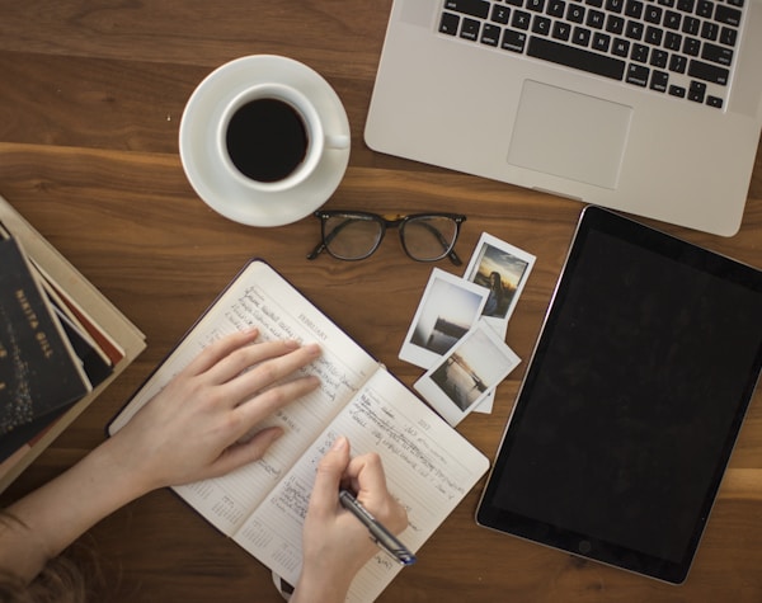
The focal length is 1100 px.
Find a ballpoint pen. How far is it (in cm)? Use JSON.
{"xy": [377, 530], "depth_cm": 97.9}
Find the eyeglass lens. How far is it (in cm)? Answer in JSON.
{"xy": [352, 236], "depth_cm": 103.5}
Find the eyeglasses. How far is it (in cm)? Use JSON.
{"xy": [374, 230], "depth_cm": 103.8}
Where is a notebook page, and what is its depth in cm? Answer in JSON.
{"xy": [297, 417], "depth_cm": 103.4}
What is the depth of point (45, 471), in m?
1.013
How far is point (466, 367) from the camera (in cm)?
105.0
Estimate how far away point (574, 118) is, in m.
1.036
